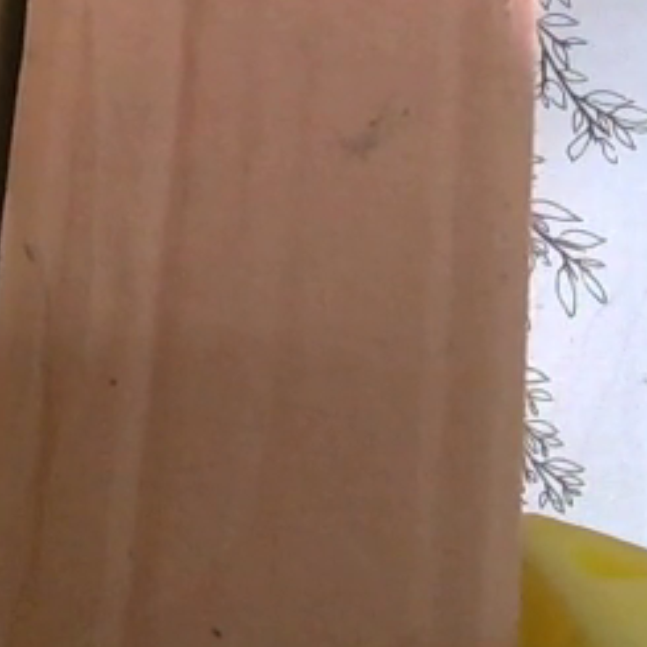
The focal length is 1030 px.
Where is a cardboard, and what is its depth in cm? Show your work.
Location: (236, 606)
Opposite edges: (10, 188), (527, 213)
Apparent span = √((527 − 10)² + (213 − 188)²) = 518 px
Real span ≈ 3.6 cm
Distance from the camera = focal length × real span ÷ apparent span = 1030 × 3.6 ÷ 518 = 7.2 cm
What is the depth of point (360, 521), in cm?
6.7
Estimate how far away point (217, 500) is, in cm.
6.7
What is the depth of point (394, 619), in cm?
6.6
